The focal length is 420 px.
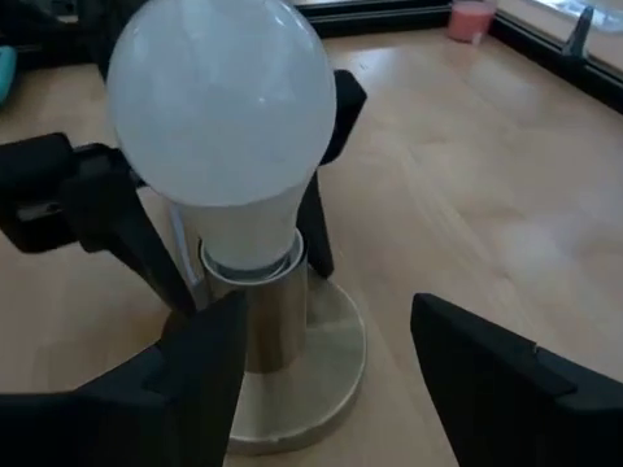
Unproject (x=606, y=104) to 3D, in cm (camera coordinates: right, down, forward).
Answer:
(27.0, -11.9, 40.0)

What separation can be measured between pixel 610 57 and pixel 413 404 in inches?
18.94

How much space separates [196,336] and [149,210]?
22.9cm

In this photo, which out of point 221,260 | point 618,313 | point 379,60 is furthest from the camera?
point 379,60

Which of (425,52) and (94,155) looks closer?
(94,155)

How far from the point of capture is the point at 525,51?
479 mm

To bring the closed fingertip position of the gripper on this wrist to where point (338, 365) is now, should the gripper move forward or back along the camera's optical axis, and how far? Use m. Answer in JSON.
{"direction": "forward", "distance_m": 0.088}

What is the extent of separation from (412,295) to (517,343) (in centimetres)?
16.3

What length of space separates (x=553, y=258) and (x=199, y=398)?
0.832 feet

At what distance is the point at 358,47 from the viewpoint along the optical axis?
49.7 centimetres

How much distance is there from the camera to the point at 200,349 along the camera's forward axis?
2.84 inches

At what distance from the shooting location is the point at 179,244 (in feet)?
0.858

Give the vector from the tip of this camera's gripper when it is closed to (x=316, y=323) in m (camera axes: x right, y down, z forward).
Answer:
(-0.003, 0.026, 0.102)

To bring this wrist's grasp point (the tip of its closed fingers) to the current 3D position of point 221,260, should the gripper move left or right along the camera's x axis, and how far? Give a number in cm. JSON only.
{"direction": "left", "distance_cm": 3.5}

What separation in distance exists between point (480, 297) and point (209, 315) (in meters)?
0.190

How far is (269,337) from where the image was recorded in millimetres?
169

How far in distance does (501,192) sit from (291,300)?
21.0cm

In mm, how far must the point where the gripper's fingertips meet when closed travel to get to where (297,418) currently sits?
92

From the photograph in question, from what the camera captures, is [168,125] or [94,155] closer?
[168,125]

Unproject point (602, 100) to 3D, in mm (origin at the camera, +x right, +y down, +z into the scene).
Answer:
(269, -123, 404)

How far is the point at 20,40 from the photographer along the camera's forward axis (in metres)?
0.436

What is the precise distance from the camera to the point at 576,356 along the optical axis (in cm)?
21.4

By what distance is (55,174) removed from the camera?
0.552 ft

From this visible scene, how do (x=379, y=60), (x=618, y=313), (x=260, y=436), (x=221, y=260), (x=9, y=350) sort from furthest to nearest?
1. (x=379, y=60)
2. (x=618, y=313)
3. (x=9, y=350)
4. (x=260, y=436)
5. (x=221, y=260)

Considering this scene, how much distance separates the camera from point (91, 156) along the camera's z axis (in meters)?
0.181

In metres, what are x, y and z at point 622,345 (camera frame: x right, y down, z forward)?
(0.156, 0.056, 0.219)

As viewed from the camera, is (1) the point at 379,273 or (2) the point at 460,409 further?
(1) the point at 379,273
